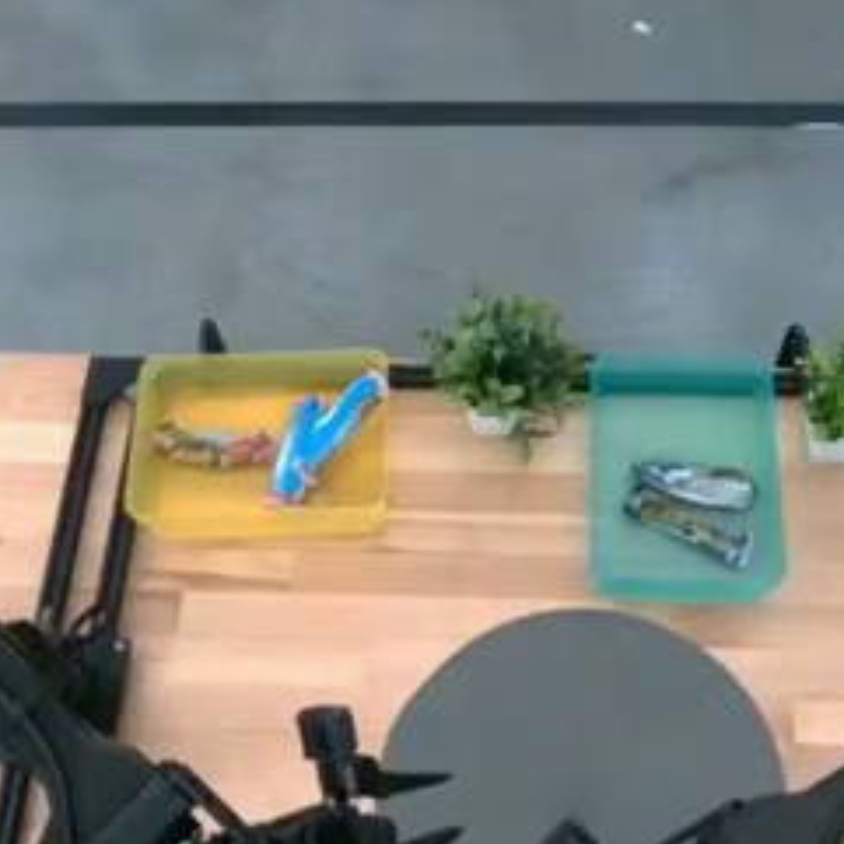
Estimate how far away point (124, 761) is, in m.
0.650
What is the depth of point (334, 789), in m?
0.749
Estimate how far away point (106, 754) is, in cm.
64.9
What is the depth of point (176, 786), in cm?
66.1
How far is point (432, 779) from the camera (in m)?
0.786
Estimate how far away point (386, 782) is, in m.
0.752
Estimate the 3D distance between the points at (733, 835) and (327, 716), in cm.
27.1
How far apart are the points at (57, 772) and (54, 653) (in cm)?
29.4
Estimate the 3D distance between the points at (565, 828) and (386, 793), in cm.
16.5
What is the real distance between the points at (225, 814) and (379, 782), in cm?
11.1
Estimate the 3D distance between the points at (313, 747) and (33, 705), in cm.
17.8
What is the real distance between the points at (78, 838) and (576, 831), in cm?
36.6
